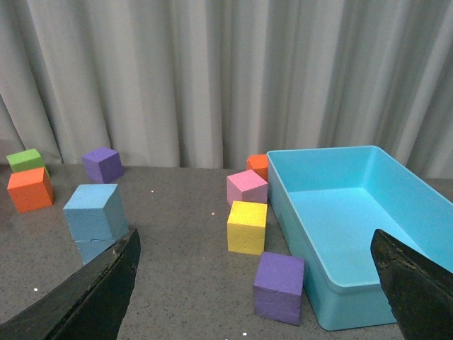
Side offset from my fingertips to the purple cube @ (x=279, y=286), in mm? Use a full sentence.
The left/right gap between the gripper fingers and the purple cube @ (x=279, y=286) measures 55 millimeters right.
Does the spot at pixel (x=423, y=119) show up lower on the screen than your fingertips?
No.
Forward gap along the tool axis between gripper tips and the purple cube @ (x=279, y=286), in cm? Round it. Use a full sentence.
Along where the gripper points, the separation between its tips and the purple cube @ (x=279, y=286) is 15 centimeters.
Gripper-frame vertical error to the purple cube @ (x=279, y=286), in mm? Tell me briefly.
It's 219 millimeters down in the gripper's frame.
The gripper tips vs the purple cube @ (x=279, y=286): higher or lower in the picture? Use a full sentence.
The gripper tips are higher in the picture.
